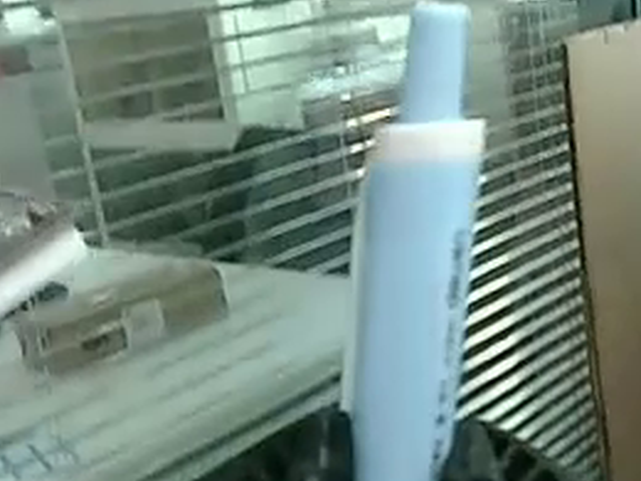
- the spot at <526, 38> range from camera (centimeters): 109.2
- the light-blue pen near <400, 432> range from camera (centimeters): 12.8
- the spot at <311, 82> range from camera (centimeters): 91.4
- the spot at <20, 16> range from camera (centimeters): 74.0
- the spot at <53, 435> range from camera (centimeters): 79.5
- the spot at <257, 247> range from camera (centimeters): 89.8
